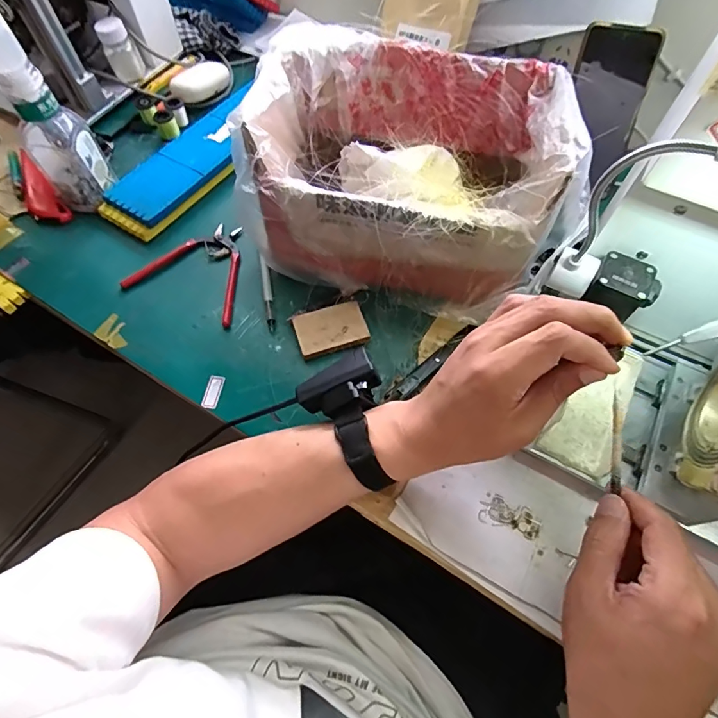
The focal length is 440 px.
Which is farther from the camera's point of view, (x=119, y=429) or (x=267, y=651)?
(x=119, y=429)

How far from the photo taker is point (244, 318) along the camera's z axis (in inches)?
18.70

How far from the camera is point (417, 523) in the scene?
1.218 feet

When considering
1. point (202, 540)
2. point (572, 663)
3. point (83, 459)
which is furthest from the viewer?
point (83, 459)

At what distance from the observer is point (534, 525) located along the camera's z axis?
14.76 inches

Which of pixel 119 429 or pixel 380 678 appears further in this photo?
pixel 119 429

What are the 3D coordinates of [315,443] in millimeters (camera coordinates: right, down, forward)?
(-35, 67, 349)

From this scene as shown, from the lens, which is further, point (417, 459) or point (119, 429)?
point (119, 429)

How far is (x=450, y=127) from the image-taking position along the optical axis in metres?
0.445

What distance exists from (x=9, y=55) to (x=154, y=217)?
0.179 m

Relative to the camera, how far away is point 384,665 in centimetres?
41.4

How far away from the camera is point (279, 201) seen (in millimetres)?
397

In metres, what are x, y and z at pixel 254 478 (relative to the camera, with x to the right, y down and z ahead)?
(-0.081, 0.093, 0.343)

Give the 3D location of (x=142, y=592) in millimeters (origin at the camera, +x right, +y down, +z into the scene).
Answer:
(-145, 157, 295)

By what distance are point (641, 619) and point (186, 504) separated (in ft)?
1.005

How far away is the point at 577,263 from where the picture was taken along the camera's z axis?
14.89 inches

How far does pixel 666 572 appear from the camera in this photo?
0.813ft

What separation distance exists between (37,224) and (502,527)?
0.613 metres

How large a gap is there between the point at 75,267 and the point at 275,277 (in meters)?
0.223

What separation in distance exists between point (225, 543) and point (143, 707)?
109mm

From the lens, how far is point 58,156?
19.87 inches

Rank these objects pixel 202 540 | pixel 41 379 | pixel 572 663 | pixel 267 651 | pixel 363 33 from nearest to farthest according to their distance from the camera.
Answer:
pixel 572 663
pixel 202 540
pixel 267 651
pixel 363 33
pixel 41 379

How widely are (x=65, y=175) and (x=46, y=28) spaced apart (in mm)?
178
